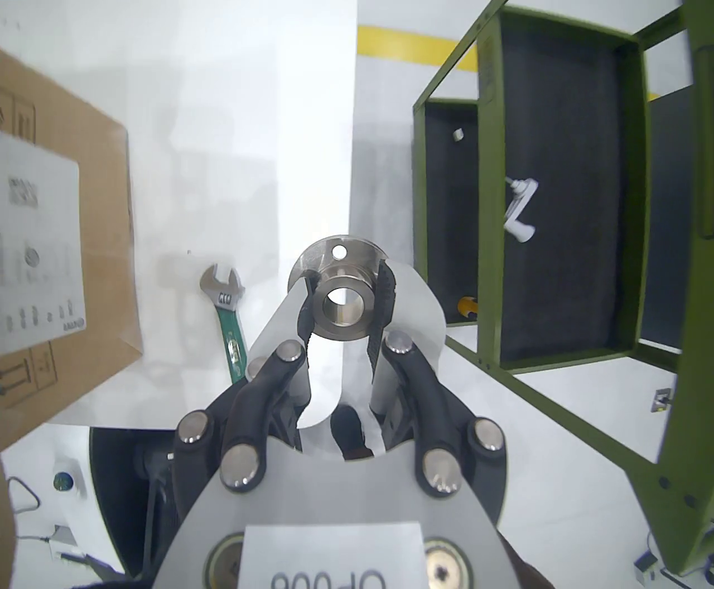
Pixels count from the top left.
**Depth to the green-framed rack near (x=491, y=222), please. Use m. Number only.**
0.474

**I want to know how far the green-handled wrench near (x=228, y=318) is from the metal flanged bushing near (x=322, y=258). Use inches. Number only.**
7.5

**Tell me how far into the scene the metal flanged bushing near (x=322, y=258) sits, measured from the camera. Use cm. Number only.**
13.4

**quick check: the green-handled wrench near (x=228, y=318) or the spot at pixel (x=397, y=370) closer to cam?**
spot at pixel (x=397, y=370)

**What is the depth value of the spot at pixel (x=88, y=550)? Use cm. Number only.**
58.3

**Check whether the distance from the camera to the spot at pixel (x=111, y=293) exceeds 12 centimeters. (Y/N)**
Y

